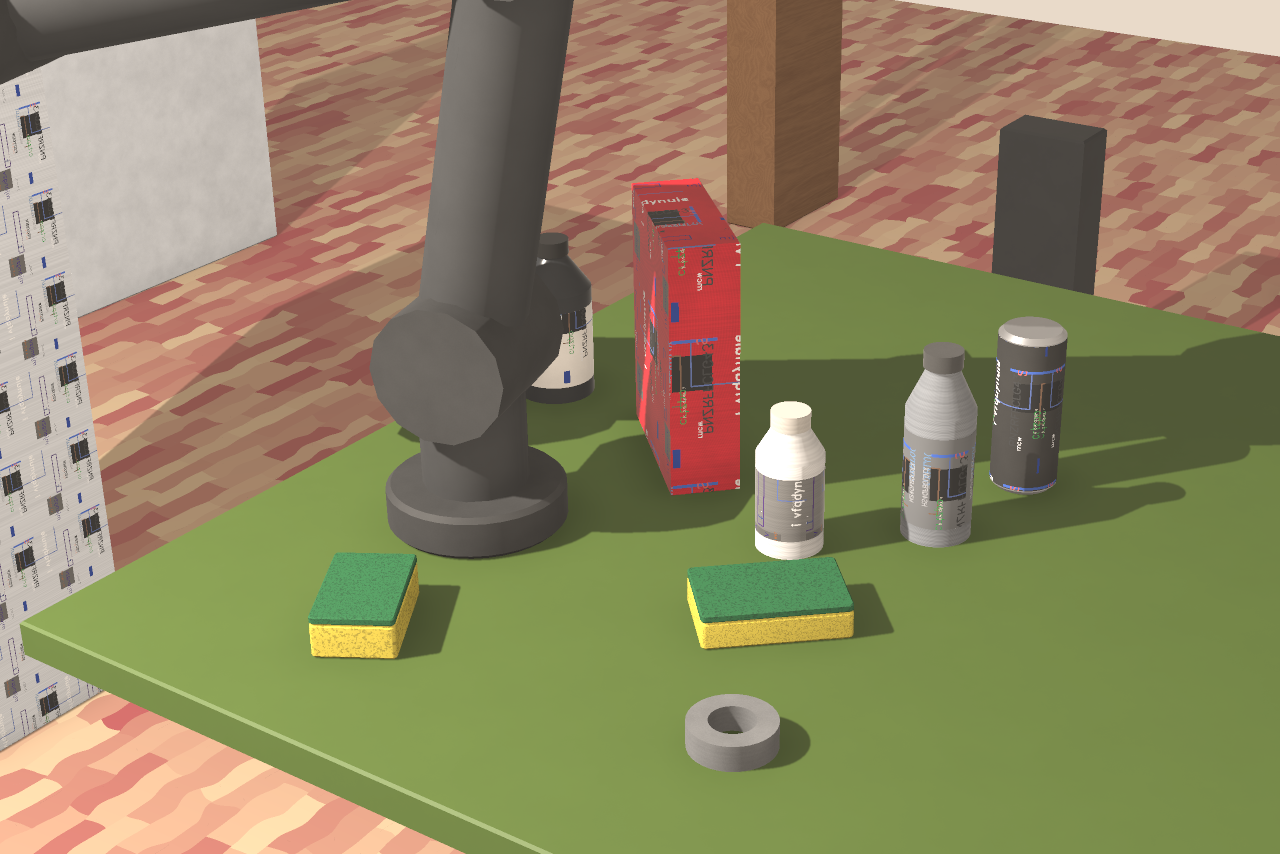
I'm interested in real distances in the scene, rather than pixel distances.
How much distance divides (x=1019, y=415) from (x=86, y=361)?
2749 millimetres

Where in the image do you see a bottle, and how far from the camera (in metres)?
[789, 485], 1.526 metres

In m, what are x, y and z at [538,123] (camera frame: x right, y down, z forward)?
(-0.071, -0.212, 1.443)

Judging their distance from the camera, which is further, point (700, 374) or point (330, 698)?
point (700, 374)

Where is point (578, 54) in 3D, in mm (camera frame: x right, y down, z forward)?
(-176, -1064, 5911)

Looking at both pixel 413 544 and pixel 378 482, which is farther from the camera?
pixel 378 482

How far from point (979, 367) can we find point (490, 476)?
0.523m

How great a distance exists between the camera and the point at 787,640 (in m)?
1.444

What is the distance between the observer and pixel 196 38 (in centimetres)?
426.7

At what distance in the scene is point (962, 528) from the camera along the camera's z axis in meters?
1.566

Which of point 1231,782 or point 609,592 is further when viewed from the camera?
point 609,592

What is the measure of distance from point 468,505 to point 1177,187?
3.556m

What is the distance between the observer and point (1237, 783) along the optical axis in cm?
128.8

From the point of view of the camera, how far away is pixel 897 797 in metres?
1.281

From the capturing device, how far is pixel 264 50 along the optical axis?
6.011 m

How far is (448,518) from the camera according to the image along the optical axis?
1.550m

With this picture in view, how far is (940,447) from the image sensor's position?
1.530 m

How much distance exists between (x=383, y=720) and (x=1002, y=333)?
572mm
